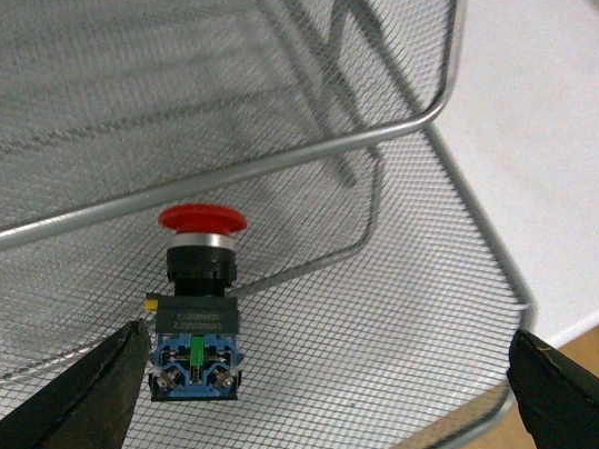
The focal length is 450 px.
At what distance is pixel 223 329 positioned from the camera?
174 mm

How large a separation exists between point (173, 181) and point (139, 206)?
0.050ft

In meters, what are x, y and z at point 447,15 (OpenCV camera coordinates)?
(0.060, -0.085, 0.182)

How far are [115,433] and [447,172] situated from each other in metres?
0.170

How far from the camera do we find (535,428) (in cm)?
9.2

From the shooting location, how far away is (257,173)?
17.0 centimetres

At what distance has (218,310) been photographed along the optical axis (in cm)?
17.6

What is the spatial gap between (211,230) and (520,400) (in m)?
0.129

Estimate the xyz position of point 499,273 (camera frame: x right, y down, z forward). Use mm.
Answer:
(85, 21, 192)

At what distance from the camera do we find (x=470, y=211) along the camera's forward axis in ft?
0.634

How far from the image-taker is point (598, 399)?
0.257 feet

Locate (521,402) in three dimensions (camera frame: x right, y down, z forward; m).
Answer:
(0.048, 0.039, 0.097)

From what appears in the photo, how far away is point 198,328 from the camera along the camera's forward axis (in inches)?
6.73

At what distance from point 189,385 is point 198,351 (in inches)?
0.49

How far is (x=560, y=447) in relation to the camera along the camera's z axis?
85 millimetres

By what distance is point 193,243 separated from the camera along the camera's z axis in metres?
0.182

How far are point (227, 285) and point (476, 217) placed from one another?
11.0 cm
